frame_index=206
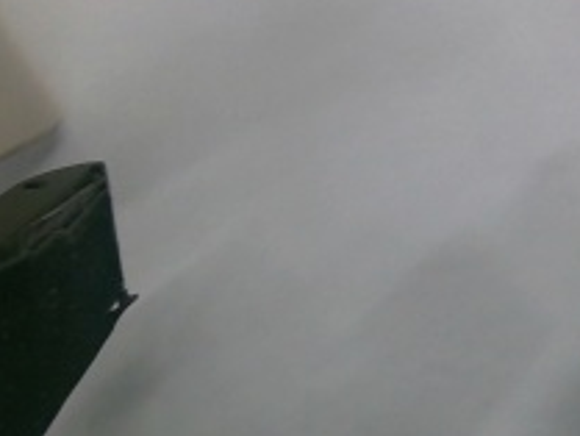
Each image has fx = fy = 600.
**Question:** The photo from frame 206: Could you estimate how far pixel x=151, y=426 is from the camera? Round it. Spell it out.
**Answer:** Eleven centimetres.

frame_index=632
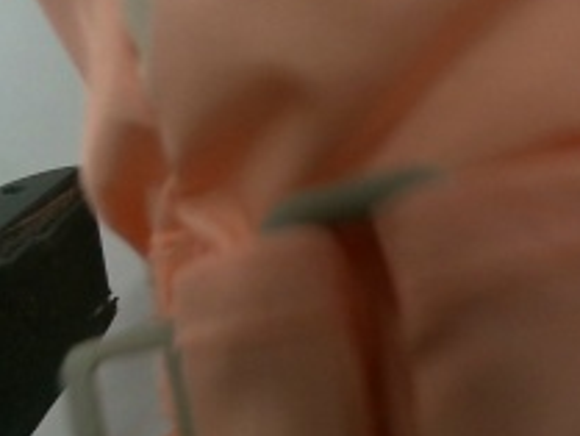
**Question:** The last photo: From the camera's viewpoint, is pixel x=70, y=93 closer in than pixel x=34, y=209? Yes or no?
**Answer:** No.

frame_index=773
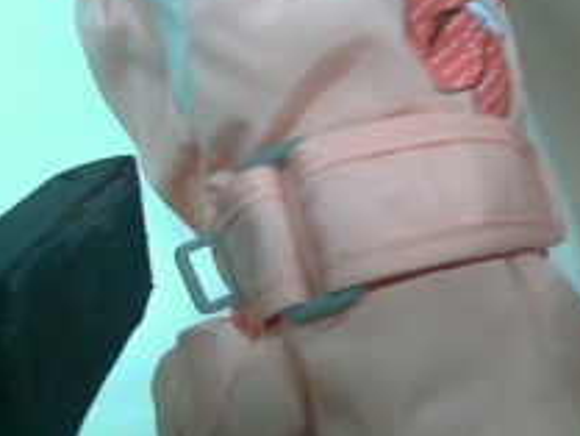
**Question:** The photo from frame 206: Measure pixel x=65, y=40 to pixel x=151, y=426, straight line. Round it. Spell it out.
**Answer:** Nine centimetres.

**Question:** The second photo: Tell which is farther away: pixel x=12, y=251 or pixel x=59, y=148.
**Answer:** Pixel x=59, y=148.

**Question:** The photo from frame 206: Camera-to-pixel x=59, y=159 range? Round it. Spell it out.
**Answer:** Fourteen centimetres.

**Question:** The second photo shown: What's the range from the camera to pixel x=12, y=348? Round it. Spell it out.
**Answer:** Eight centimetres.

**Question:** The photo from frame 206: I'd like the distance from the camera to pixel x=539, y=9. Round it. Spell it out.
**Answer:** Fifteen centimetres.

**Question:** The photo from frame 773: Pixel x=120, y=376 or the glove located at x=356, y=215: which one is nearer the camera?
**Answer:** The glove located at x=356, y=215.

